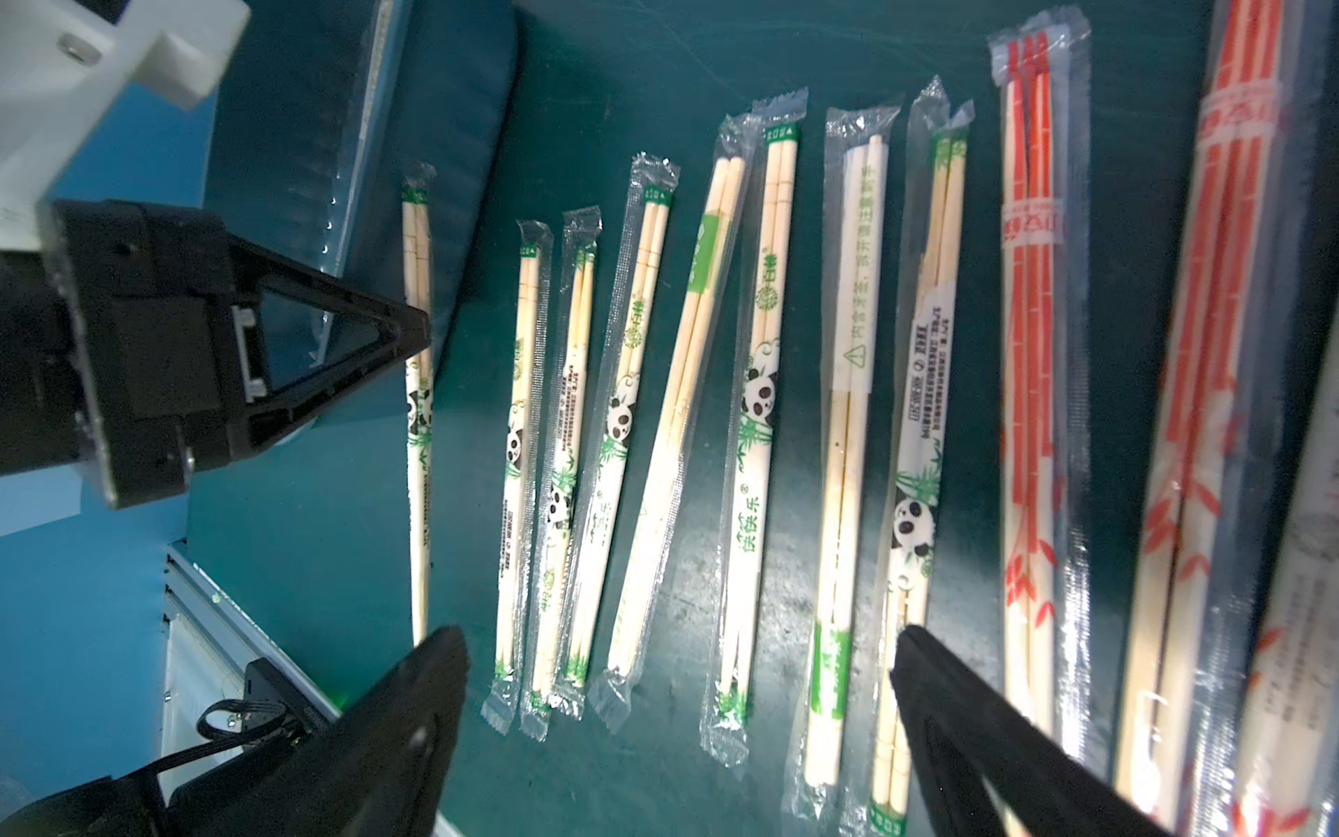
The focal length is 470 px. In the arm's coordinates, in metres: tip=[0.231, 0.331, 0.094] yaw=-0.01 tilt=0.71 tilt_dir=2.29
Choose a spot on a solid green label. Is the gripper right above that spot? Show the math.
Solid green label: at (708, 228)
Going straight down, the gripper lands at: (788, 564)
Offset right in the image ≈ -0.027 m
Offset up in the image ≈ 0.117 m
Image right, in the arm's axes = (cos(yaw), sin(yaw)) = (cos(-0.01), sin(-0.01)) = (1.000, -0.010)
Image up, in the arm's axes = (-sin(yaw), cos(yaw)) = (0.010, 1.000)
Move = offset right × image right + offset up × image up = -0.027 × (1.000, -0.010) + 0.117 × (0.010, 1.000) = (-0.026, 0.117) m
New position = tip + move = (0.231, 0.331) + (-0.026, 0.117) = (0.205, 0.448) m
Distance to move = √((-0.026)² + 0.117²) = 0.120 m
Lined up (within 0.02 m)? 0.120 ≥ 0.02, so no
